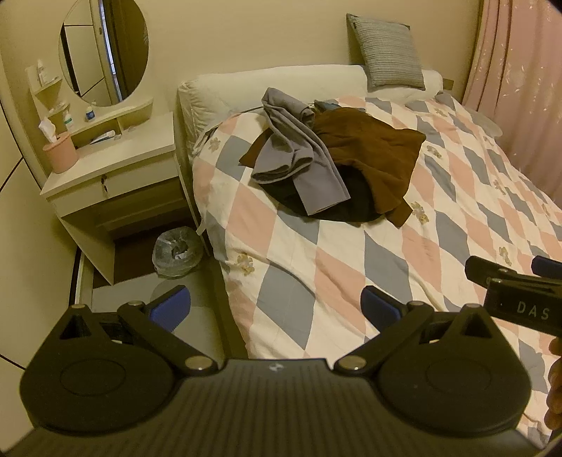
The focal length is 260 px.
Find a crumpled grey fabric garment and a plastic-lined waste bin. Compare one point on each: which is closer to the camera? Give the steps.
Crumpled grey fabric garment: at (299, 155), depth: about 60.2 cm
Plastic-lined waste bin: at (176, 250), depth: about 112.6 cm
Comparison: 60.2 < 112.6
Answer: crumpled grey fabric garment
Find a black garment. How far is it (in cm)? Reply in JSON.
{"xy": [351, 200], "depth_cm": 60.8}
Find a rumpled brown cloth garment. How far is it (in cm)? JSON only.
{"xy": [372, 155], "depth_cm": 62.2}
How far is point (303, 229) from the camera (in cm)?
62.0
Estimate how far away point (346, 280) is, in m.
0.529
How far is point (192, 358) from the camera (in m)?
0.060
